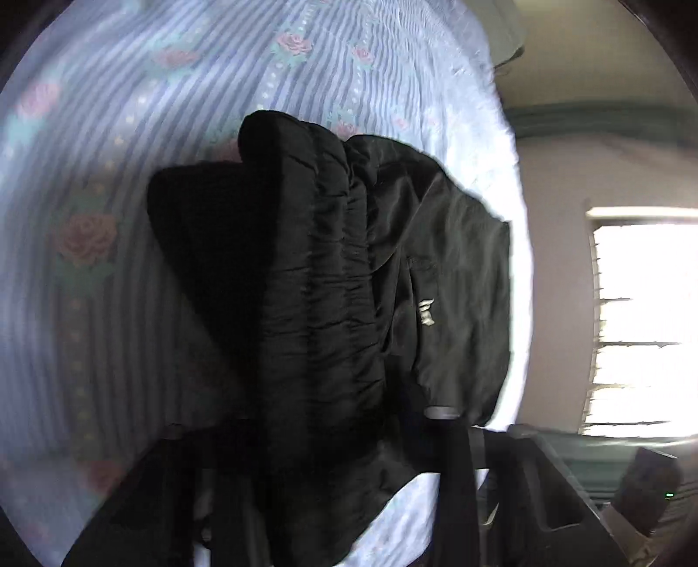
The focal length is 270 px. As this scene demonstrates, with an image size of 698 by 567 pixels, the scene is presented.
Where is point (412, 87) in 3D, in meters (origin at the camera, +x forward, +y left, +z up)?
(0.214, -0.069, 0.221)

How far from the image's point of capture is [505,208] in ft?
1.772

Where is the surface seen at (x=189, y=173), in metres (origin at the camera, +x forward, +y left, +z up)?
(0.081, 0.060, 0.047)

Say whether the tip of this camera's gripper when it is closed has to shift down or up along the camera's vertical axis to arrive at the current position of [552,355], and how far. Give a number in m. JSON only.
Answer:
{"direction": "down", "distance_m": 0.317}

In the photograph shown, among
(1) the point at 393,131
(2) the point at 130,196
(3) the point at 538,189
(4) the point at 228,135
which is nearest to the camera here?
(2) the point at 130,196

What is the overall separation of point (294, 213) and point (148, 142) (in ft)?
0.237

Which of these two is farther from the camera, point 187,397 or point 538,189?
point 538,189

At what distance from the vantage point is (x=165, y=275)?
0.083 meters

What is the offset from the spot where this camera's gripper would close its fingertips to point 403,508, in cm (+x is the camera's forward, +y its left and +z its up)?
(9.6, -6.3, -20.3)

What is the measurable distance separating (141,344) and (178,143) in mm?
81

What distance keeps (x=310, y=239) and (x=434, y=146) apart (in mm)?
237

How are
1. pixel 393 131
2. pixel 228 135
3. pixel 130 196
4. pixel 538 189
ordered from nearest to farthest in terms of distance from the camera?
1. pixel 130 196
2. pixel 228 135
3. pixel 393 131
4. pixel 538 189

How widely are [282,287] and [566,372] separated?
1740 millimetres

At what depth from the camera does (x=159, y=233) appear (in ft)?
0.262

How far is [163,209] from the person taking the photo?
0.078 meters

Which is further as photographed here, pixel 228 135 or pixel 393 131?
pixel 393 131

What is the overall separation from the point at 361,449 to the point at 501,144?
2.960 ft

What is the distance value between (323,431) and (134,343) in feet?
0.244

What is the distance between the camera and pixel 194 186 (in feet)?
0.267

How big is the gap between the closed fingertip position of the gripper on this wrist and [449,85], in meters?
0.456

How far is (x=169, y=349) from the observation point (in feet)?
0.272

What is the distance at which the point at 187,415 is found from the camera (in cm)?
8.5

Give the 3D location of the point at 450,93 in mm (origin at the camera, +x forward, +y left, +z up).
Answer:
(310, -163, 320)

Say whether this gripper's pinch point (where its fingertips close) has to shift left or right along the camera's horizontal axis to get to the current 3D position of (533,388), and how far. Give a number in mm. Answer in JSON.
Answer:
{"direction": "right", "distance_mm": 1133}

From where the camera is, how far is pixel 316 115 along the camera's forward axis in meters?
0.131

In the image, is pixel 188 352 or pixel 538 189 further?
pixel 538 189

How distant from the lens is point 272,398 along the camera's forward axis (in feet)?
0.236
